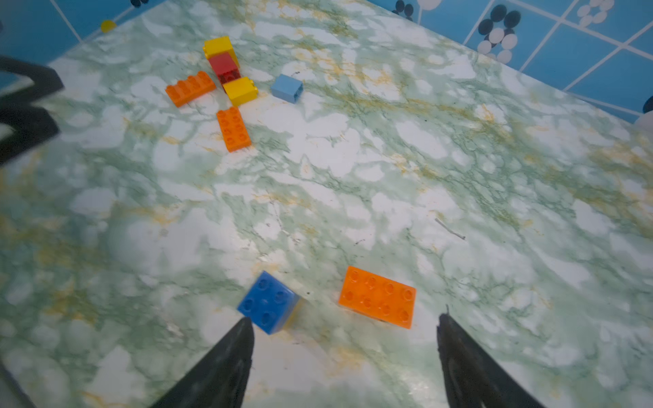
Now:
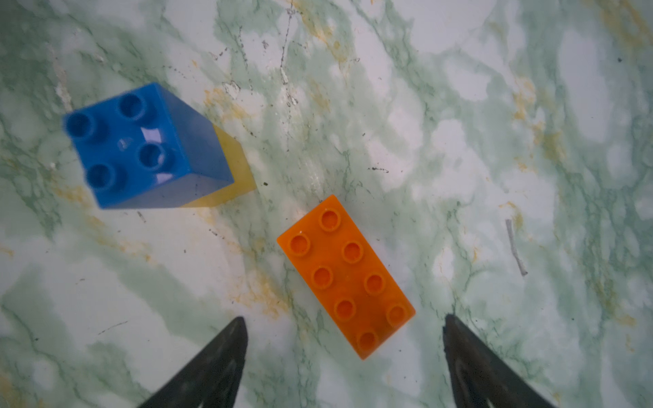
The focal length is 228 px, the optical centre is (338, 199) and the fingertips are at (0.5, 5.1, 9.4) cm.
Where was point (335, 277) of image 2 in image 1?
[372, 300]
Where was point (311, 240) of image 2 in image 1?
[352, 290]
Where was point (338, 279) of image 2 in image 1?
[374, 299]
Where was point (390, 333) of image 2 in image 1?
[412, 305]
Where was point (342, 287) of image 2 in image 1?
[378, 301]
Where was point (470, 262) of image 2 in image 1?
[435, 253]
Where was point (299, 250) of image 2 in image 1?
[350, 298]
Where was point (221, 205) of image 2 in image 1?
[291, 323]
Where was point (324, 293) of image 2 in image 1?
[372, 309]
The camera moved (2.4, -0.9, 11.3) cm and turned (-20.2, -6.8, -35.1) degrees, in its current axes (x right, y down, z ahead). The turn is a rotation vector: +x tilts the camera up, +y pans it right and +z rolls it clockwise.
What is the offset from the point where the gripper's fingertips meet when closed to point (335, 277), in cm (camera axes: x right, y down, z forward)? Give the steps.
In image 1: (372, 300)
Lens distortion: small, but non-square pixels can throw off triangulation
Estimated depth ≈ 10.2 cm
Right of the camera ≈ -0.2 cm
Down from the camera ≈ 3.3 cm
Offset = (right, down, depth) - fingertips = (-0.2, 3.3, 10.2) - (0.5, 5.1, 9.4) = (-0.7, -1.8, 0.8) cm
If I closed now, would that point be between the fingertips? maybe
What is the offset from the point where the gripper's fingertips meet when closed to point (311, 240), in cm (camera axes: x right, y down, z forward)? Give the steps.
In image 1: (352, 290)
Lens distortion: small, but non-square pixels can throw off triangulation
Estimated depth ≈ 10.2 cm
Right of the camera = (x - centre x) × depth / focal length = (311 - 338) × 10.2 / 228 = -1.2 cm
Down from the camera = (y - centre y) × depth / focal length = (240 - 199) × 10.2 / 228 = 1.8 cm
Offset = (right, down, depth) - fingertips = (-1.2, 1.8, 10.2) - (0.5, 5.1, 9.4) = (-1.7, -3.3, 0.8) cm
If I closed now, would that point be between the fingertips? no
